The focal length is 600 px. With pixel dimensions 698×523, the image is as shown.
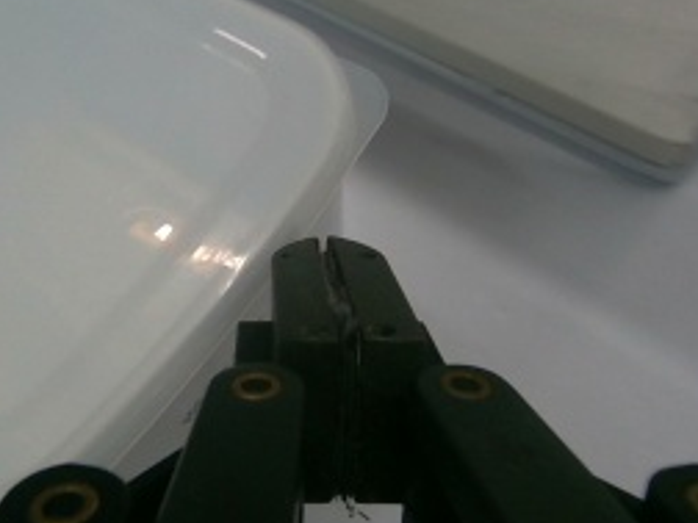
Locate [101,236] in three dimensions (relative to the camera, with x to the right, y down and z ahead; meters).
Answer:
(-0.074, -0.007, 0.173)

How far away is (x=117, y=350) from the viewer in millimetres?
158

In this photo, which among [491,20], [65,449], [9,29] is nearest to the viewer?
[65,449]

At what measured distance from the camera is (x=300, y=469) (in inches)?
2.46

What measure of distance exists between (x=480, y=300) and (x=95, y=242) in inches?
4.35

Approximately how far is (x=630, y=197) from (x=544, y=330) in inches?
1.82

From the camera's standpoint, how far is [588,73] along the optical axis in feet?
0.572

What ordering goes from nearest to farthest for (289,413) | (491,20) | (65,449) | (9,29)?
(289,413) < (65,449) < (491,20) < (9,29)

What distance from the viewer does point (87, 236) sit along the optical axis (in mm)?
173

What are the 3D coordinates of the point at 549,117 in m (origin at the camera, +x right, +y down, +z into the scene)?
(0.056, -0.041, 0.179)

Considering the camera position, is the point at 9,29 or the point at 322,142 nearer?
the point at 322,142

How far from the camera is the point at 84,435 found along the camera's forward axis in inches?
5.58

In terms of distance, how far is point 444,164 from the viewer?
179mm

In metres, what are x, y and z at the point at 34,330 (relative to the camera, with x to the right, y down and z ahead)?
(-0.089, 0.020, 0.160)

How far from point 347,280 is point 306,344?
19 millimetres

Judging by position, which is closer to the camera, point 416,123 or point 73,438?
point 73,438

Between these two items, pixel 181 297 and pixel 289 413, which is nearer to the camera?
pixel 289 413

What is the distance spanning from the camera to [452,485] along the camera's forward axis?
0.063 meters

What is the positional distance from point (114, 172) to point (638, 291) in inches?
5.94

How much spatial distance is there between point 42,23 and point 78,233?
0.319ft

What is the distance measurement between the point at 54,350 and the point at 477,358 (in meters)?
0.113

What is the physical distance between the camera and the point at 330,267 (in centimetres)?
10.7

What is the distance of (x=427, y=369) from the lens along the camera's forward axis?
3.10 inches
